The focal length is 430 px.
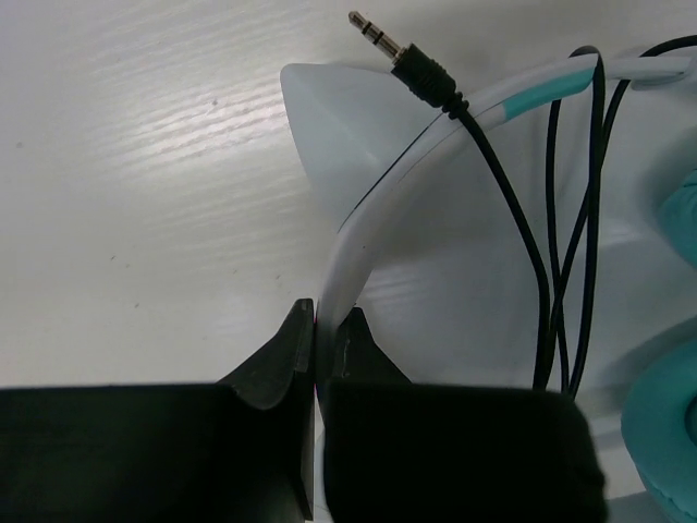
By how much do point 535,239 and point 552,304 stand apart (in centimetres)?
3.0

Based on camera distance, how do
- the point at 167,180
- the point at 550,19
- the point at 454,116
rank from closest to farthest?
the point at 454,116, the point at 550,19, the point at 167,180

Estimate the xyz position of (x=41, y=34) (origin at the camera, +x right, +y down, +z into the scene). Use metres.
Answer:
(-0.106, -0.080, 0.147)

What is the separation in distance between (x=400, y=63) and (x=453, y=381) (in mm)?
142

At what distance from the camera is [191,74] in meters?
0.151

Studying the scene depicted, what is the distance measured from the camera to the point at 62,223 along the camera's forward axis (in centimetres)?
17.2

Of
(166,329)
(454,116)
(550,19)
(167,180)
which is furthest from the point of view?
(166,329)

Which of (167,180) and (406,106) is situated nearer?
(406,106)

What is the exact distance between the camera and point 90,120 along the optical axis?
15.7cm

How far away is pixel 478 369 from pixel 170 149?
158 millimetres

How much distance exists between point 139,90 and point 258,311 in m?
0.096

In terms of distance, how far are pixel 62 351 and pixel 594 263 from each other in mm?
235

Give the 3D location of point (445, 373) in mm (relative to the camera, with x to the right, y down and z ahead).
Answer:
(44, 49, 193)

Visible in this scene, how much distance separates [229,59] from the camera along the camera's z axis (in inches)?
5.84

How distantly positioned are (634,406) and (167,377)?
19.9 cm

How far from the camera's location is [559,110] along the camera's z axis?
151mm

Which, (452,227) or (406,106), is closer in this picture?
(406,106)

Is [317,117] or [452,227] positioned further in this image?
[452,227]

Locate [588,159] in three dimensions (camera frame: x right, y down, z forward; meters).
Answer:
(0.089, -0.039, 0.157)

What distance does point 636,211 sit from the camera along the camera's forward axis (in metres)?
0.163

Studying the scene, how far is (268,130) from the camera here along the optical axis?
157 mm

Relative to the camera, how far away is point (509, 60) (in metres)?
0.146

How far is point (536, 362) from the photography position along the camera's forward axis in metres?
0.186
